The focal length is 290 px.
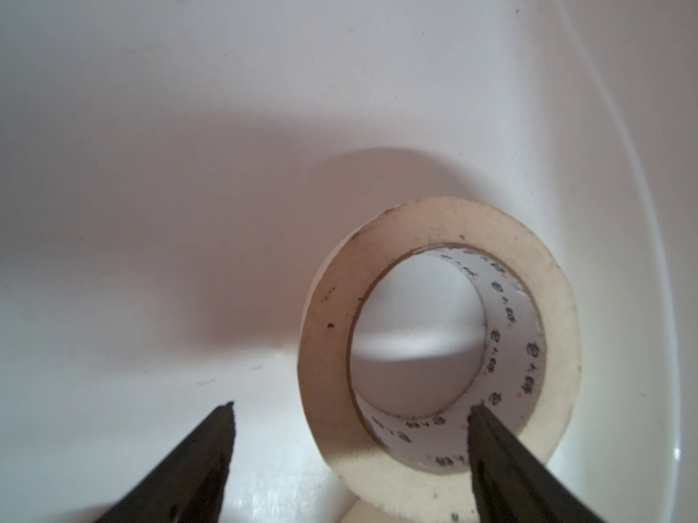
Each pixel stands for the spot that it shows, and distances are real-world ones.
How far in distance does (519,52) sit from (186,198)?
17.7 cm

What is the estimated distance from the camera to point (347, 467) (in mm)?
102

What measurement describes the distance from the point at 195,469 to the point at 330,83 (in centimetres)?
14.6

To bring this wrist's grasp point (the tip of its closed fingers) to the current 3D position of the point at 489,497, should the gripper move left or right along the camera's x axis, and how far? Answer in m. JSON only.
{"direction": "right", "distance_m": 0.038}

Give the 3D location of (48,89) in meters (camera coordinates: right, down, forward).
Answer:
(-0.126, -0.068, 0.119)

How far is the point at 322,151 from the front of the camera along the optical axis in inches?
5.36

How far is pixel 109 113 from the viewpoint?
0.403 ft

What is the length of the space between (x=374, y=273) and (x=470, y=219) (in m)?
0.041

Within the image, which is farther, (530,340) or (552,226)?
(552,226)

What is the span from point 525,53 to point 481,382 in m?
0.157

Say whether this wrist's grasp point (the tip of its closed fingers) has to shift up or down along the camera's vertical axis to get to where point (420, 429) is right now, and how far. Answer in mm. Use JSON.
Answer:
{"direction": "down", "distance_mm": 23}

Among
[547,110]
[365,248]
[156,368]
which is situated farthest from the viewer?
[547,110]

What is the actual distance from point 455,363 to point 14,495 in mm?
191

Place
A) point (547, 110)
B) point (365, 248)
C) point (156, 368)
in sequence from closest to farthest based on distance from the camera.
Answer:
point (365, 248) → point (156, 368) → point (547, 110)

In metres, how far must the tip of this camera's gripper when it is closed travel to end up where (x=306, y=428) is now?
0.049

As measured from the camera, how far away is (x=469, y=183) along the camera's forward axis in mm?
146

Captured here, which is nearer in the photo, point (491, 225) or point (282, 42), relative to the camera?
point (491, 225)

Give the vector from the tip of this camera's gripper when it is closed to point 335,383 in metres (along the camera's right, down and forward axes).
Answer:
(-0.004, -0.009, 0.005)

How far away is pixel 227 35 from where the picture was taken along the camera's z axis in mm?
130

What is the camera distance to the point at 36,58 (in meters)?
0.119

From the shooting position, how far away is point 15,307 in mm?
117

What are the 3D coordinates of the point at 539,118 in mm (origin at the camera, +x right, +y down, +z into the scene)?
(97, -69, 149)

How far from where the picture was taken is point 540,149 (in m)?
0.150

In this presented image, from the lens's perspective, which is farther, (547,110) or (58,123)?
(547,110)

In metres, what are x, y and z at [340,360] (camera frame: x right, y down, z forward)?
(-0.003, 0.032, 0.102)

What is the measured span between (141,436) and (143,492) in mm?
78

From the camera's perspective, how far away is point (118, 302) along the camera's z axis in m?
0.123
